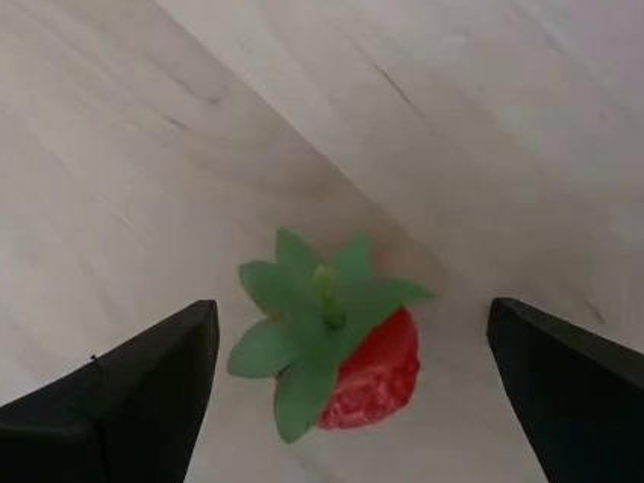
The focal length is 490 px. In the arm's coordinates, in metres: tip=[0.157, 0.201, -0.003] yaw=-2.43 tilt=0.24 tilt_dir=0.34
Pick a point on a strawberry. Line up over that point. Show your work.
Strawberry: pixel (335, 345)
Spot straight below the gripper: (353, 319)
Gap right in the picture ~ -0.001 m
Gap up in the picture ~ 0.003 m
Picture right, in the arm's axes = (cos(yaw), sin(yaw)) = (cos(-2.43), sin(-2.43)) = (-0.757, -0.653)
Picture up, in the arm's axes = (-sin(yaw), cos(yaw)) = (0.653, -0.757)
Move = gap right * picture right + gap up * picture up = -0.001 * (-0.757, -0.653) + 0.003 * (0.653, -0.757) = (0.003, -0.002) m
New position = tip + move = (0.157, 0.201) + (0.003, -0.002) = (0.160, 0.199) m
Length of the move = sqrt(0.003**2 + (-0.002)**2) = 0.004 m
Lined up already (within 0.02 m)? 0.004 < 0.02, so yes
